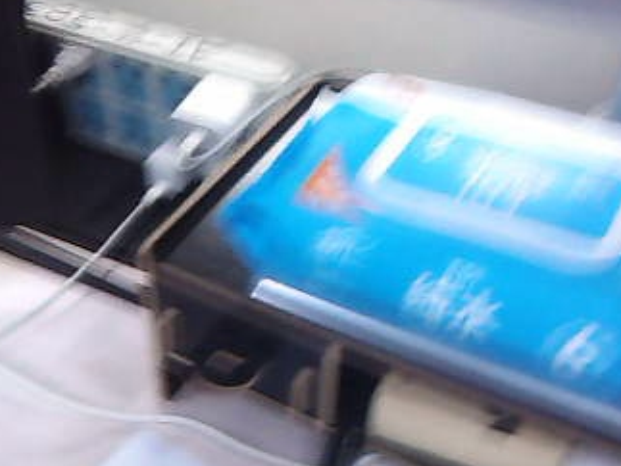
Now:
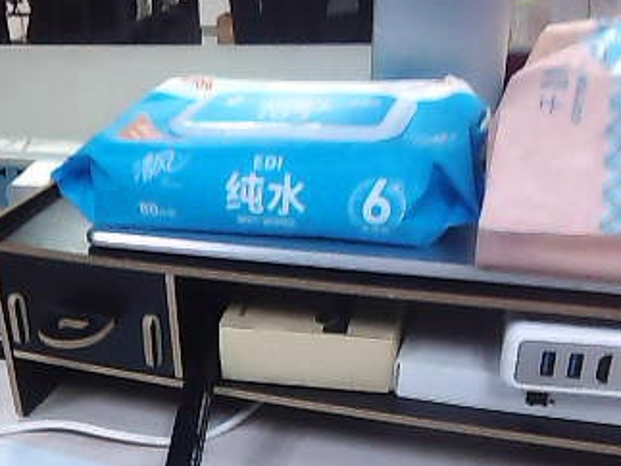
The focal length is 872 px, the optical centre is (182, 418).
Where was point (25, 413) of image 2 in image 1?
[169, 396]
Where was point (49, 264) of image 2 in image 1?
[210, 296]
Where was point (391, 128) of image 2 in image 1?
[615, 244]
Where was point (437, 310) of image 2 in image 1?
out of view
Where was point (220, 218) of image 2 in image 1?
[400, 305]
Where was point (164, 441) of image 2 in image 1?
out of view
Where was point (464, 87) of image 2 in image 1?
out of view
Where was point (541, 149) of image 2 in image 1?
out of view
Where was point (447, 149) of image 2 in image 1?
out of view
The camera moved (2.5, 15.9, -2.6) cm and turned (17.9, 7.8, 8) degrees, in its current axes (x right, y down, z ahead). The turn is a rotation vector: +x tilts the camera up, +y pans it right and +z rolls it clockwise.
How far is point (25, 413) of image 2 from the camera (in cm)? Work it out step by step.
Same point in image 1: (169, 396)
Lens distortion: small
With the camera's turn undone = (169, 396) rotated by (-17.9, -7.8, -8) degrees = (62, 687)
Parallax in y = 687 - 413 = 274 px
Pixels from centre = 687 - 418 = 269 px
Depth = (focal length * move down - pixels from centre * move ahead) / parallax = (872 * 15.9 - 269 * (-2.6)) / 274 = (13864.8 - (-699.4)) / 274 = 14564.2 / 274 = 53.2 cm
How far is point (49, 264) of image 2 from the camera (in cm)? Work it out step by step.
Same point in image 1: (210, 296)
Lens distortion: small
With the camera's turn undone = (210, 296) rotated by (-17.9, -7.8, -8) degrees = (92, 576)
Parallax in y = 576 - 264 = 312 px
Pixels from centre = 576 - 418 = 158 px
Depth = (focal length * move down - pixels from centre * move ahead) / parallax = (872 * 15.9 - 158 * (-2.6)) / 312 = (13864.8 - (-410.8)) / 312 = 14275.6 / 312 = 45.8 cm
